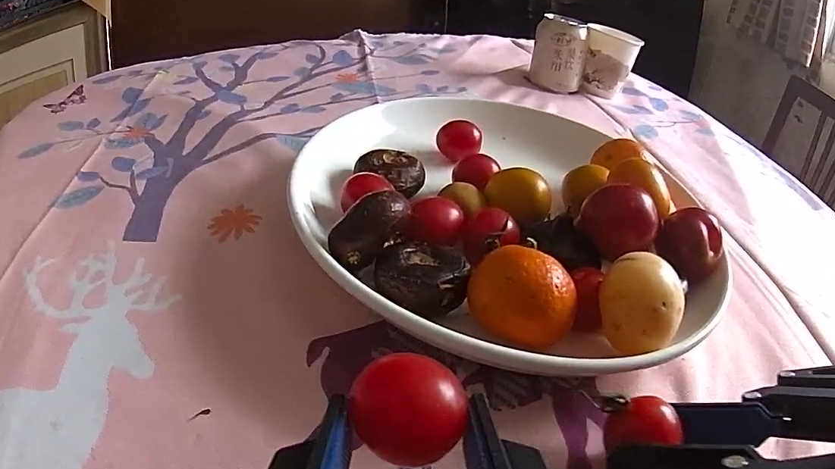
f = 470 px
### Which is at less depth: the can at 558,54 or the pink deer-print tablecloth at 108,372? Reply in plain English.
That's the pink deer-print tablecloth.

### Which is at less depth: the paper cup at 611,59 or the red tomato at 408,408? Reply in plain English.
That's the red tomato.

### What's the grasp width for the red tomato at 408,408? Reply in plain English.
0.030 metres wide.

